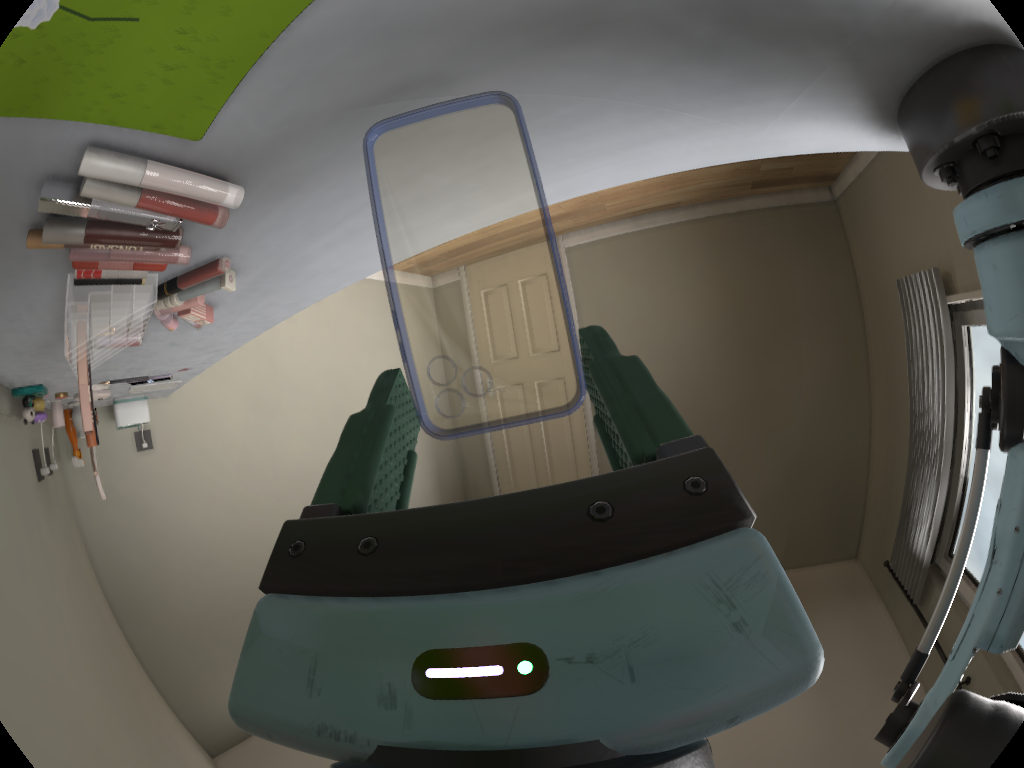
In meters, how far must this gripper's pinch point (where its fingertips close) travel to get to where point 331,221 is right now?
0.215

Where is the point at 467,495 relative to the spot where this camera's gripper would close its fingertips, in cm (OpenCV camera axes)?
(-37.9, 97.0, 293.6)

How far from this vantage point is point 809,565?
1.822 m

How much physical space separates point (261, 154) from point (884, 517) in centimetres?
286.9

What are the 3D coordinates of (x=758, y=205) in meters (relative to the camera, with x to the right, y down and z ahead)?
(1.584, -1.147, 1.811)

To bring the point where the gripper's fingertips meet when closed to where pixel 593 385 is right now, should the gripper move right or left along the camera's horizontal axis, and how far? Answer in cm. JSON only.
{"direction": "right", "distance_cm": 3.7}

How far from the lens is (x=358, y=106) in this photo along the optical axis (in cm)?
13.7

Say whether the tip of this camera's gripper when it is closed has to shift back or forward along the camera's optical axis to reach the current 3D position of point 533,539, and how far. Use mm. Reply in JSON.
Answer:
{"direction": "back", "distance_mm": 96}

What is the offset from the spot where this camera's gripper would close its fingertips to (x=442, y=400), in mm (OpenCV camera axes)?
(-563, 138, 2838)

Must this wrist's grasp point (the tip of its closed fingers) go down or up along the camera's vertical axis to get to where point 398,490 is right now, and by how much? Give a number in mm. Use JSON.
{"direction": "down", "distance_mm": 39}

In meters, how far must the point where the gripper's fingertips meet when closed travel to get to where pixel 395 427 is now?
0.047

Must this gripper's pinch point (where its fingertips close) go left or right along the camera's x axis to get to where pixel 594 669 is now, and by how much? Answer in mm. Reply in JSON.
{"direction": "right", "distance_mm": 18}

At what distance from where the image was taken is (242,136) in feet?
0.409

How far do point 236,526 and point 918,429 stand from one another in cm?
331.4

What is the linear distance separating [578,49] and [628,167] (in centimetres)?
13.9

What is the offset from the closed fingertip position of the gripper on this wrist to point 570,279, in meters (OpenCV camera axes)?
(0.414, -0.723, 2.323)

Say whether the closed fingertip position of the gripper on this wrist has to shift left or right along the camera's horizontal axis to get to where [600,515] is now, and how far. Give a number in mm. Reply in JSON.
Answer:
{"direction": "right", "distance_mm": 22}

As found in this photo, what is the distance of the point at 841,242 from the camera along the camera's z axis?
1.578 m

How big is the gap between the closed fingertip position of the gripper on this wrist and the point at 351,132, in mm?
157

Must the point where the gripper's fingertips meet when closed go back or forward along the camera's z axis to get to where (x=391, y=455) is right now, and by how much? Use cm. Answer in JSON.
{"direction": "back", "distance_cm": 3.4}
